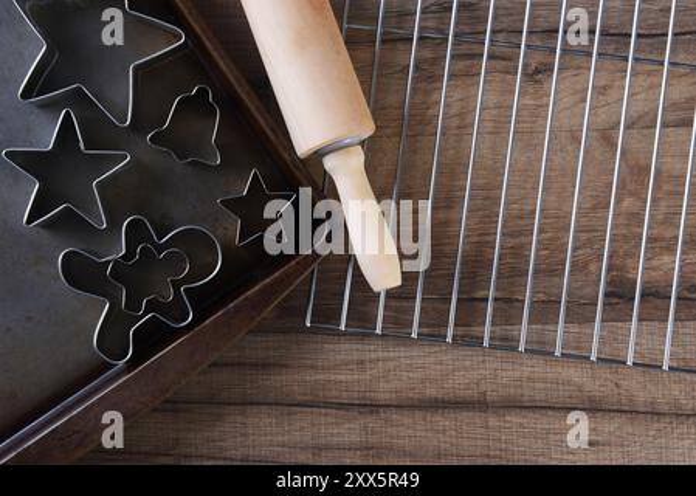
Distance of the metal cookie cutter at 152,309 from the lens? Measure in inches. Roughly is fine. approx. 28 inches
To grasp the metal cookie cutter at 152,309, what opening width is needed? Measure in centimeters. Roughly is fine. approx. 8 centimeters
